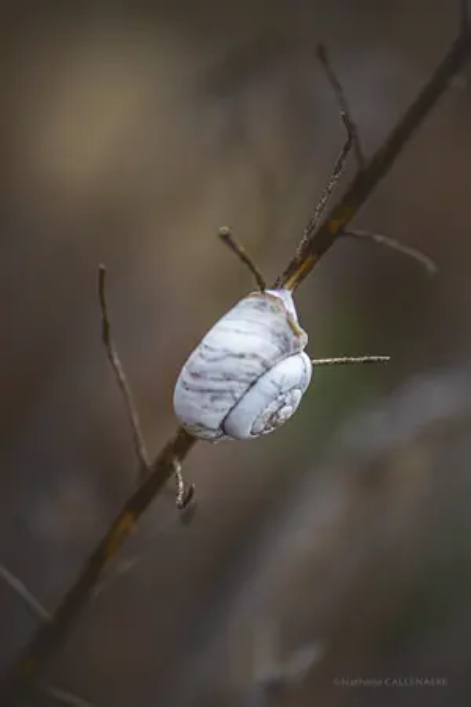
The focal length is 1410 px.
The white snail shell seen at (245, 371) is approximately 1.0 cm in width.
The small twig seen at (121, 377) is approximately 0.1 cm in width.
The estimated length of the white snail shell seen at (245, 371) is 1.5 cm.
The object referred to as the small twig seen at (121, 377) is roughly 2.1 cm long.
